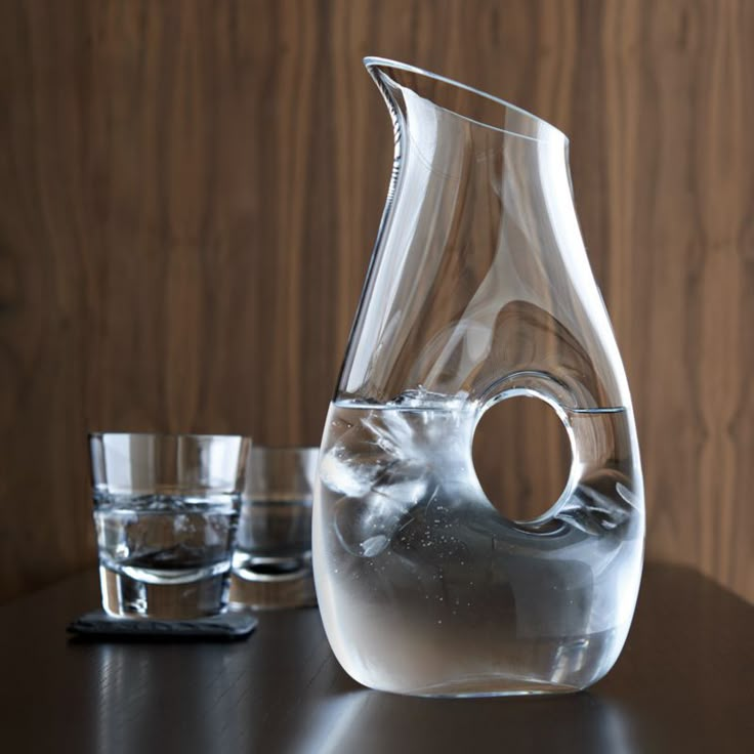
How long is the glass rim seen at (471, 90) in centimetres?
close to 10.3 centimeters
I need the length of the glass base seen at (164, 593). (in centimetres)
That's around 6.7 centimeters.
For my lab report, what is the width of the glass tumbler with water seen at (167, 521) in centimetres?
Something like 7.7 centimeters.
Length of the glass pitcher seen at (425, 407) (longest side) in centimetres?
Somewhere around 27.9 centimeters.
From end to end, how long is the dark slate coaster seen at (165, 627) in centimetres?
Maybe 9.8 centimeters.
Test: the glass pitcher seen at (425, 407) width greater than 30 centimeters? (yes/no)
No
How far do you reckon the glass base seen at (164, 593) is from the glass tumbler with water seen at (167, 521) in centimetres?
Approximately 3.9 centimeters.
